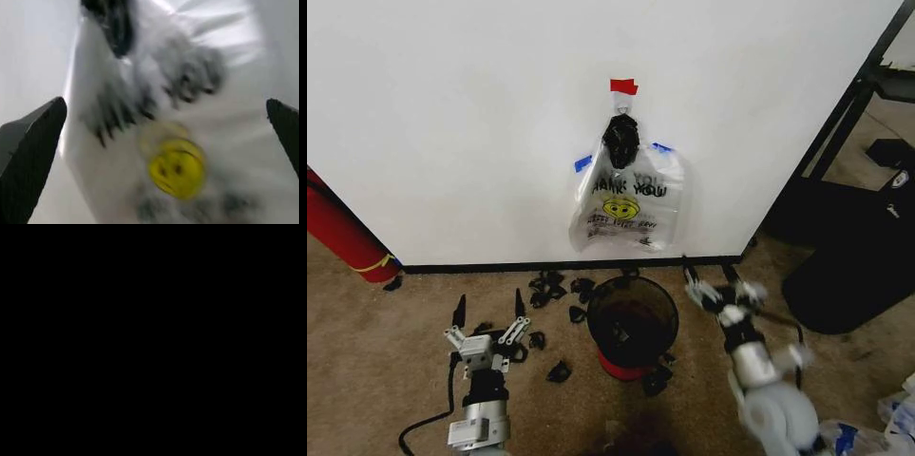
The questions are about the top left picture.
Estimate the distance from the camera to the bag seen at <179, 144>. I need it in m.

0.336 meters

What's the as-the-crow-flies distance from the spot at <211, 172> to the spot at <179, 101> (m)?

0.082 meters

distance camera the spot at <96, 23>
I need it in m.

0.340 meters

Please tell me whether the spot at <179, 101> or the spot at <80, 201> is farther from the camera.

the spot at <80, 201>

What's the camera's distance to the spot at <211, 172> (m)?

0.319 meters

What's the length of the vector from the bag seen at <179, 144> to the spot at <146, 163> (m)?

0.075 meters

